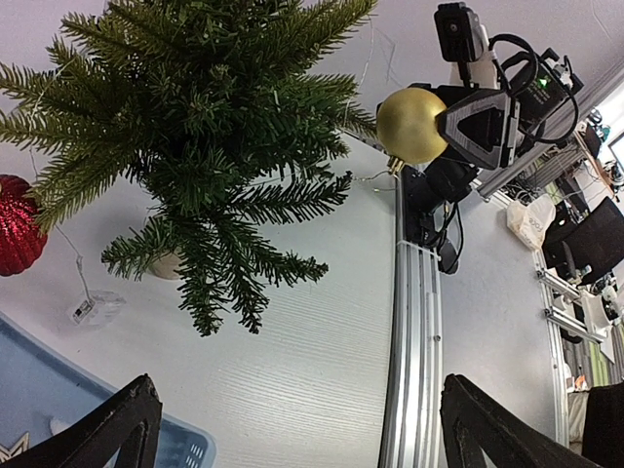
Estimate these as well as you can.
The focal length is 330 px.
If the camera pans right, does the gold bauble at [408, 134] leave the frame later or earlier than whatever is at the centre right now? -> later
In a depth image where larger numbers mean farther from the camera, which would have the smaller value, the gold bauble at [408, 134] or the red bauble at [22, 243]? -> the red bauble
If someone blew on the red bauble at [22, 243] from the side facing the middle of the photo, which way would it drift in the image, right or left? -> left
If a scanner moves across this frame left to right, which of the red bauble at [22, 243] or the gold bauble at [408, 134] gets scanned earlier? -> the red bauble
